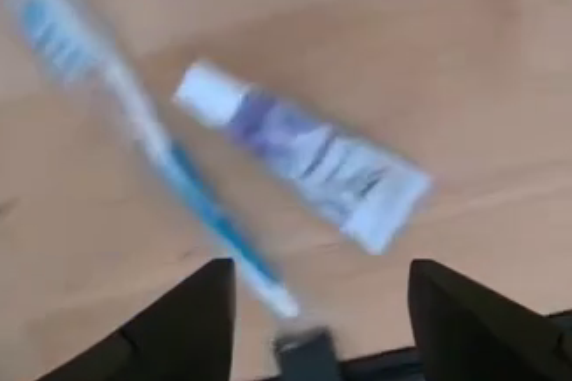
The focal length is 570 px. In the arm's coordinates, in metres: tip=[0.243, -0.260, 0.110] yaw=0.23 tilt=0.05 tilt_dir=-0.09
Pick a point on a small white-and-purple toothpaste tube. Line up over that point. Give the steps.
Small white-and-purple toothpaste tube: pixel (305, 158)
Going straight down, the gripper lands at: (287, 133)
Gap right in the picture ≈ 0.007 m
Gap up in the picture ≈ -0.010 m
Picture right, in the arm's axes = (cos(yaw), sin(yaw)) = (cos(0.23), sin(0.23)) = (0.974, 0.228)
Picture up, in the arm's axes = (-sin(yaw), cos(yaw)) = (-0.228, 0.974)
Move = gap right × picture right + gap up × picture up = 0.007 × (0.974, 0.228) + (-0.010) × (-0.228, 0.974) = (0.009, -0.008) m
New position = tip + move = (0.243, -0.260) + (0.009, -0.008) = (0.252, -0.268) m
Length of the move = √(0.009² + (-0.008)²) = 0.012 m
Lined up before moving (within 0.02 m)? 0.012 < 0.02, so yes
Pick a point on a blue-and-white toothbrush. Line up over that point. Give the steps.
Blue-and-white toothbrush: pixel (147, 133)
Going straight down, the gripper lands at: (287, 133)
Gap right in the picture ≈ -0.055 m
Gap up in the picture ≈ -0.002 m
Picture right, in the arm's axes = (cos(yaw), sin(yaw)) = (cos(0.23), sin(0.23)) = (0.974, 0.228)
Picture up, in the arm's axes = (-sin(yaw), cos(yaw)) = (-0.228, 0.974)
Move = gap right × picture right + gap up × picture up = -0.055 × (0.974, 0.228) + (-0.002) × (-0.228, 0.974) = (-0.053, -0.014) m
New position = tip + move = (0.243, -0.260) + (-0.053, -0.014) = (0.190, -0.274) m
Length of the move = √((-0.053)² + (-0.014)²) = 0.055 m
Lined up before moving (within 0.02 m)? 0.055 ≥ 0.02, so no
